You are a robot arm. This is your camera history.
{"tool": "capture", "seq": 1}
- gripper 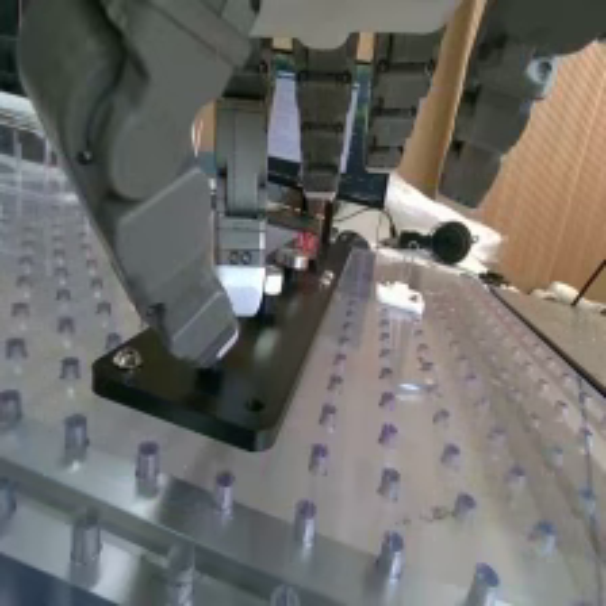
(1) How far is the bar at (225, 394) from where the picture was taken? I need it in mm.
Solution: 135 mm
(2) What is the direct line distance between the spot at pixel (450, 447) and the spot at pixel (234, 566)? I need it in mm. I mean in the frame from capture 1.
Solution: 94 mm
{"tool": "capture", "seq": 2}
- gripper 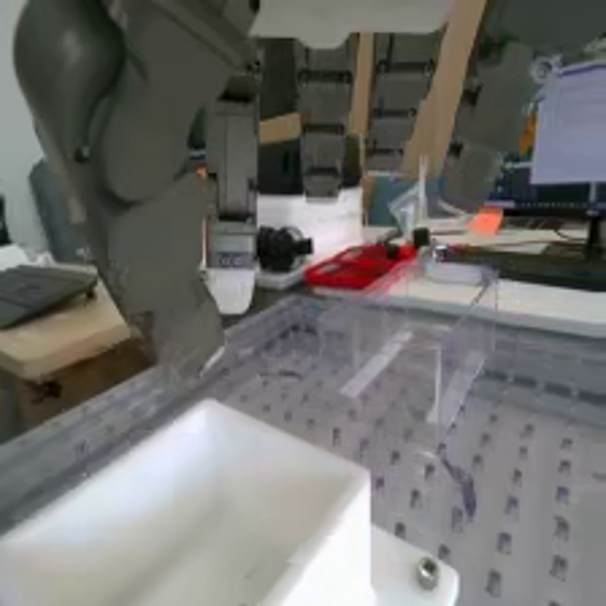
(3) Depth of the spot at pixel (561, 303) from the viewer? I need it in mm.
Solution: 676 mm
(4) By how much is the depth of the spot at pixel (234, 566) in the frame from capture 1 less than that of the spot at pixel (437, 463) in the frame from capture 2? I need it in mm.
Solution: 167 mm
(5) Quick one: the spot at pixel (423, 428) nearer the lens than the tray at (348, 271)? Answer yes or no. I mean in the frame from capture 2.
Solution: Yes
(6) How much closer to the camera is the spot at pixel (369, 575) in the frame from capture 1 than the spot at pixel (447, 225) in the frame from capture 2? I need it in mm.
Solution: 1275 mm
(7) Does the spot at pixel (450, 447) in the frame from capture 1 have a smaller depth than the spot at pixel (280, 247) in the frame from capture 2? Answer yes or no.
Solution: Yes
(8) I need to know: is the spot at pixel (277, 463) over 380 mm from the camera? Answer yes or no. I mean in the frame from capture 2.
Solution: No
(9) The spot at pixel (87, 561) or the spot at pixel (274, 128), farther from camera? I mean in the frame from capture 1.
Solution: The spot at pixel (274, 128)
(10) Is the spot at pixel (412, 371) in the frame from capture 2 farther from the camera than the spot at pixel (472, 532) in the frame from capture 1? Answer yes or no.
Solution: Yes
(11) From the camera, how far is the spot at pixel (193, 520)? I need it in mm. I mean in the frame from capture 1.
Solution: 97 mm
